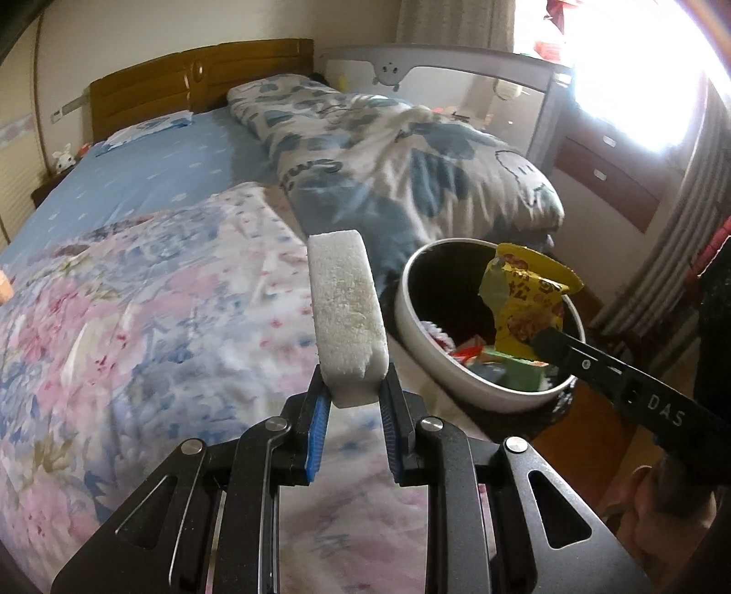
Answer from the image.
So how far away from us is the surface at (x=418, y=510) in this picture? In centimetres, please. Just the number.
13.0
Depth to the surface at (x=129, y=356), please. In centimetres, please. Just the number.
18.5
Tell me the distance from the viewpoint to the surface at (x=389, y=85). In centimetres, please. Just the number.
110.6
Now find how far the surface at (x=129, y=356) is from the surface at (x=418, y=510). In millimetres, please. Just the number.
250
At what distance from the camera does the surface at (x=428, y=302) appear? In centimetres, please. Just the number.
32.2
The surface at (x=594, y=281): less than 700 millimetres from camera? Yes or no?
No.
